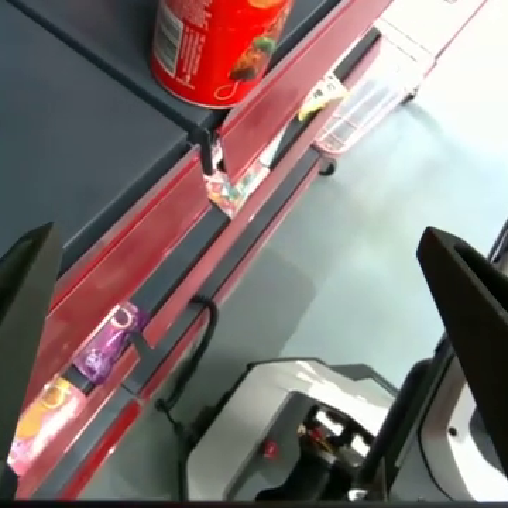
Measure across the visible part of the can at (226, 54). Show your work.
Actual size ≈ 6.2 cm
Endpoints: (153, 54), (271, 54)
Apparent size = 271 - 153 = 118 px
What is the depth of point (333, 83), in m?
0.892
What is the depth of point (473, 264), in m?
0.113
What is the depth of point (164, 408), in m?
0.974
